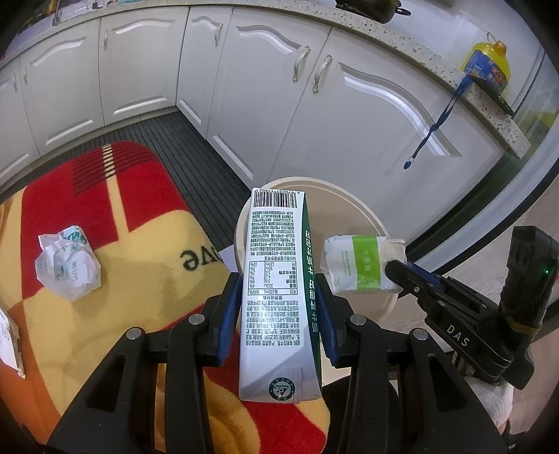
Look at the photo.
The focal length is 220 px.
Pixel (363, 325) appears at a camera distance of 73 millimetres.
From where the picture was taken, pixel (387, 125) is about 358 millimetres away.
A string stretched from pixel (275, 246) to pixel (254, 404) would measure 112 millimetres.
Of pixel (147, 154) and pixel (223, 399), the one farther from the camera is pixel (147, 154).
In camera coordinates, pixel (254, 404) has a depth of 109 millimetres.
